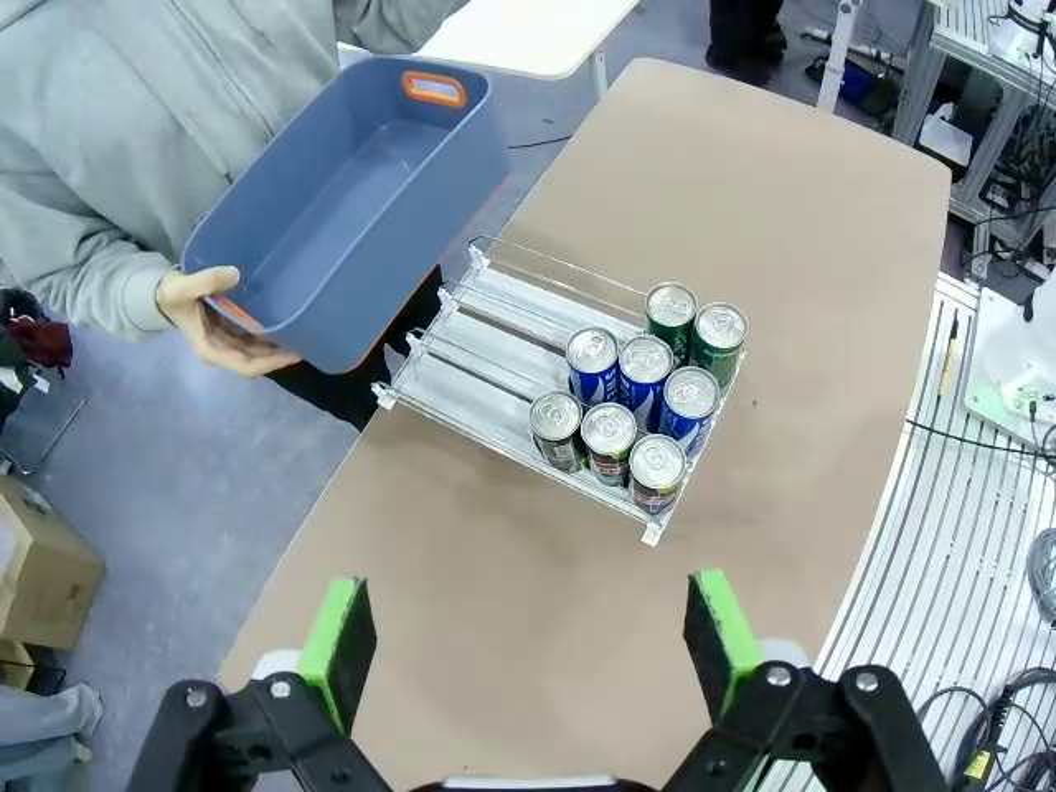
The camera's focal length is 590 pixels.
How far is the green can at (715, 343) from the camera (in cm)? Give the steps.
Real size ≈ 4.7 cm
Endpoints: (694, 337), (740, 350)
Size in the image = √((740 − 694)² + (350 − 337)²) = 48 px
Depth = focal length × real size ÷ size in the image = 590 × 4.7 ÷ 48 = 57.8 cm
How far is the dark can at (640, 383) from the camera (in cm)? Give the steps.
Real size ≈ 4.1 cm
Endpoints: (621, 383), (664, 383)
Size in the image = 664 − 621 = 43 px
Depth = focal length × real size ÷ size in the image = 590 × 4.1 ÷ 43 = 56.3 cm
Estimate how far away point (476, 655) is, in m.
0.598
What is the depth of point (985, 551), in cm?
65.5
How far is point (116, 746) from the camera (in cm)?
136.6
